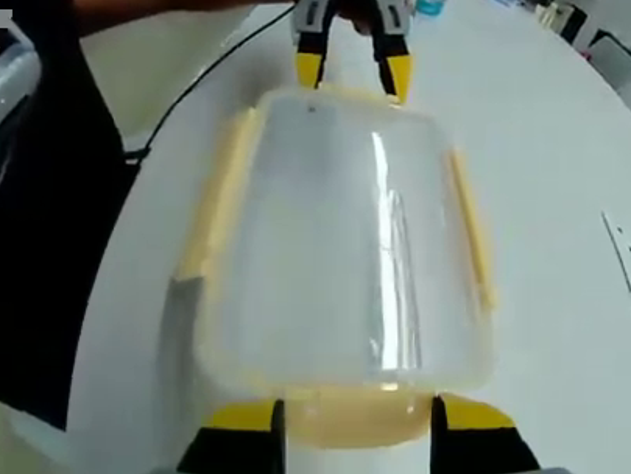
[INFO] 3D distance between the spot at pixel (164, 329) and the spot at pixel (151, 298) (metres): 0.03
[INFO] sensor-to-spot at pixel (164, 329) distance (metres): 0.21
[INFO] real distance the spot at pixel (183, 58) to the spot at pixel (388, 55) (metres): 2.13
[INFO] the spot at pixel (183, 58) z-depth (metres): 1.82
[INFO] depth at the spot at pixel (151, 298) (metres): 0.22
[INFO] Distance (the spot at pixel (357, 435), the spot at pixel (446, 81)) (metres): 0.50
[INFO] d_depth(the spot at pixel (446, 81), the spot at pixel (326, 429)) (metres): 0.33
